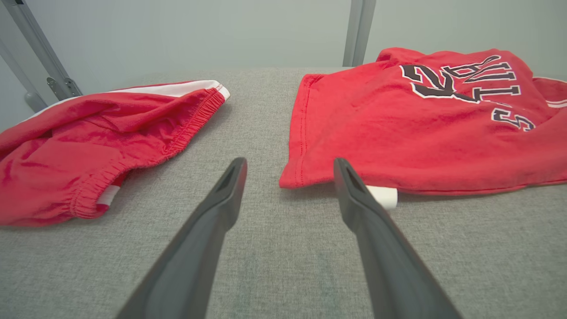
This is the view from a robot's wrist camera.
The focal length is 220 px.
[request] Of the two, the spot at x=443, y=152 and the spot at x=318, y=91, which is closest to the camera?
[reply] spot at x=443, y=152
[request] What's the spatial distance between the spot at x=318, y=91 and the white tag at x=385, y=197, in mm?
[reply] 190
[request] I want to know how far the spot at x=188, y=33 is from the camera. Use mm.
[reply] 645
[request] What is the distance between the camera and the white tag at x=385, y=197, in mm?
[reply] 157
[request] Looking at this photo, what's the depth of the spot at x=229, y=177, in mm?
[reply] 91
[request] Need the closer of the spot at x=487, y=11 and the spot at x=148, y=134 to the camera.
[reply] spot at x=148, y=134
